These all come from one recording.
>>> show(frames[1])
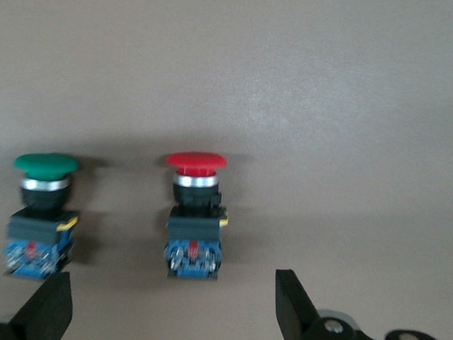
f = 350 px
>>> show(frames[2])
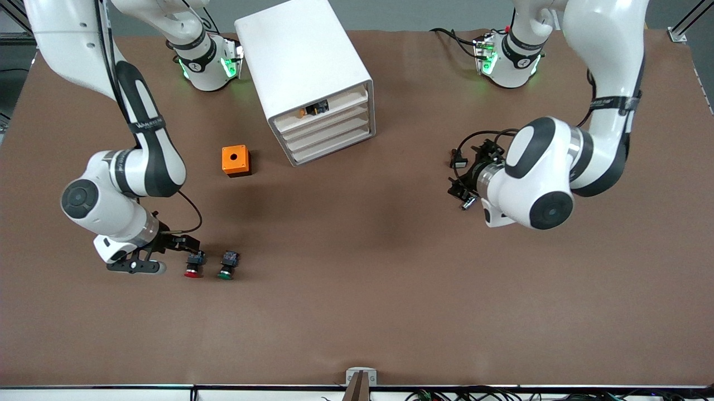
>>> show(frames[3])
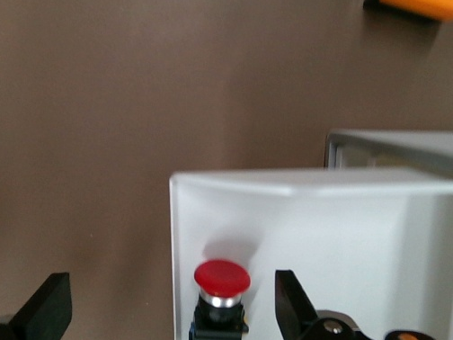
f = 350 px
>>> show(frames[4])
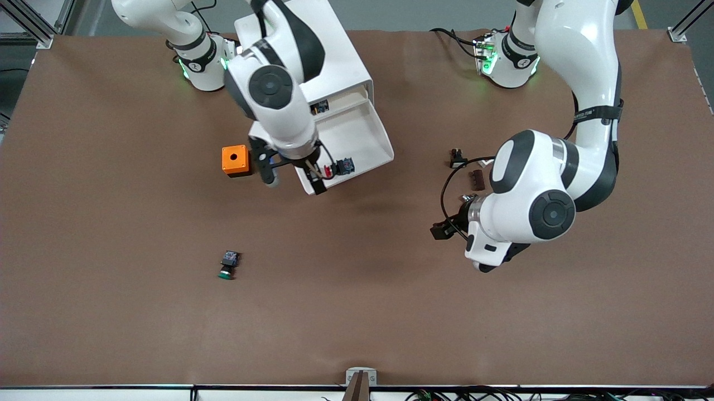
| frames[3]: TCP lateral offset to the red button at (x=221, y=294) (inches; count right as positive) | 1 |
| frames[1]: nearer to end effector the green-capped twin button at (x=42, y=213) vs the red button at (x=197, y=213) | red button |
